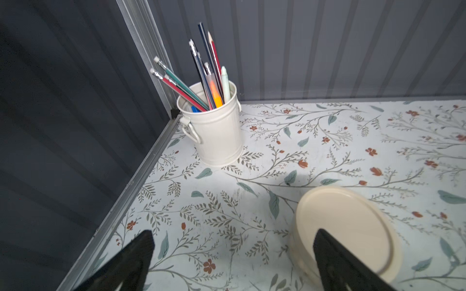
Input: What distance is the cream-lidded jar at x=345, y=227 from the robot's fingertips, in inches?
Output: 4.4 in
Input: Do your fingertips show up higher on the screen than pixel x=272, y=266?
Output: yes
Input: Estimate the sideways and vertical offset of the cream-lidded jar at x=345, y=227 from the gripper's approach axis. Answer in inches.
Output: right 3.9 in, down 1.5 in
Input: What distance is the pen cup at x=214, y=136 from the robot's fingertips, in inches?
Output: 6.7 in
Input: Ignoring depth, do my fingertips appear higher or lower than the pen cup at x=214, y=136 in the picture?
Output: lower
